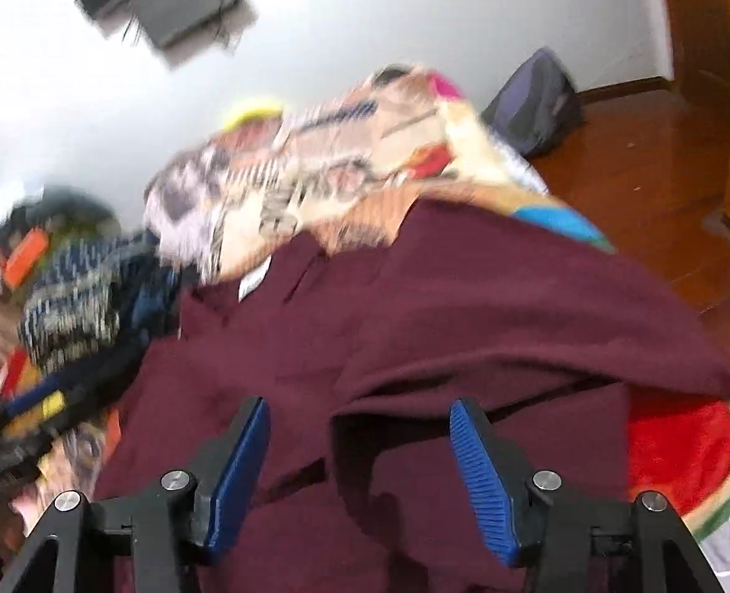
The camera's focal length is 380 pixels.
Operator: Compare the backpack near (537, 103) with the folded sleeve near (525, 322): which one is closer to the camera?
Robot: That would be the folded sleeve.
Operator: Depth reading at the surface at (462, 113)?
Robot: The camera is 72.5 cm from the surface at (462, 113).
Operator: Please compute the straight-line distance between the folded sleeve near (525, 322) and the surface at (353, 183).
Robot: My estimate is 45.3 cm.
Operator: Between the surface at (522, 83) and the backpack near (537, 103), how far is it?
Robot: Close to 10.1 cm.
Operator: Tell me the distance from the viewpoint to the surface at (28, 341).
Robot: Depth: 38.7 cm.
